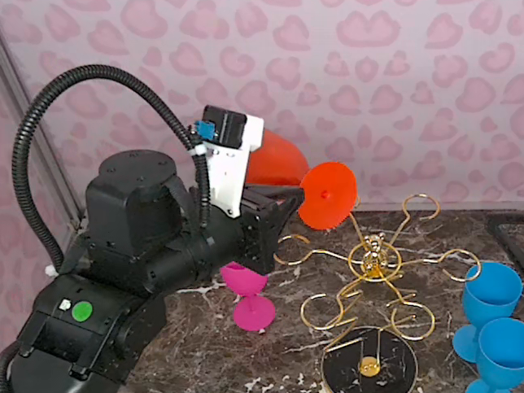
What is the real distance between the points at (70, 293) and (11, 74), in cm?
72.3
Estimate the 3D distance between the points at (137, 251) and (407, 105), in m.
0.738
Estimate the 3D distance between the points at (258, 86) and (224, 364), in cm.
48.0
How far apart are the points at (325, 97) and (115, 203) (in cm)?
71.0
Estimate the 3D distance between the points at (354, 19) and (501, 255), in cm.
50.5
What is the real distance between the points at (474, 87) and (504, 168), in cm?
20.5
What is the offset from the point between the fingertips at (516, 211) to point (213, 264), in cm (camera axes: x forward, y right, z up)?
-3.3, -27.7, -4.9
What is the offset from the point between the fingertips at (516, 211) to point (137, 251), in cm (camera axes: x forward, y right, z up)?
-10.9, -32.0, -3.9
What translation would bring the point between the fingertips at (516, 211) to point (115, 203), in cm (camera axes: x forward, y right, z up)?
-13.9, -32.6, -0.5
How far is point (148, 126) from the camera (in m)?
1.118
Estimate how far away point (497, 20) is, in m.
0.971
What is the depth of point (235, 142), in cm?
52.9
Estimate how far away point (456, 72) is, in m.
1.039
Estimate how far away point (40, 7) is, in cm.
94.0
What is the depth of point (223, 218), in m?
0.543
